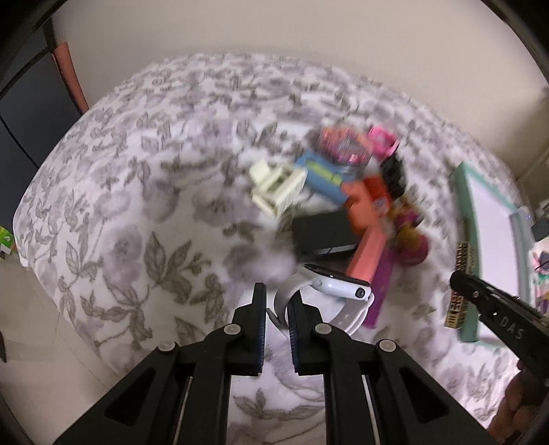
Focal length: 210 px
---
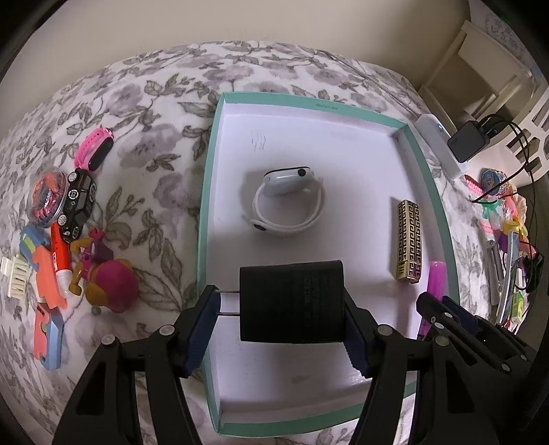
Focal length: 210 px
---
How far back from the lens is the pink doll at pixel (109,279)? ~109 millimetres.
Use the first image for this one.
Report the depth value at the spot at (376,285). ~176 millimetres.
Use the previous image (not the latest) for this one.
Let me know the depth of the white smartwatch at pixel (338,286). ~102 millimetres.
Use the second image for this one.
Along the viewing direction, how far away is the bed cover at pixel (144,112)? ~194 millimetres.
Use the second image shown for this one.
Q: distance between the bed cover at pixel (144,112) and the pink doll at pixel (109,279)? ~208 millimetres.
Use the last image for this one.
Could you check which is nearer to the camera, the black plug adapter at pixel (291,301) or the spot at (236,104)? The black plug adapter at pixel (291,301).
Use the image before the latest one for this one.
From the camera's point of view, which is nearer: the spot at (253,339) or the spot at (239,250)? The spot at (253,339).
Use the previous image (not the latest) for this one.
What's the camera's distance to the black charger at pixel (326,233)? ~178 millimetres.
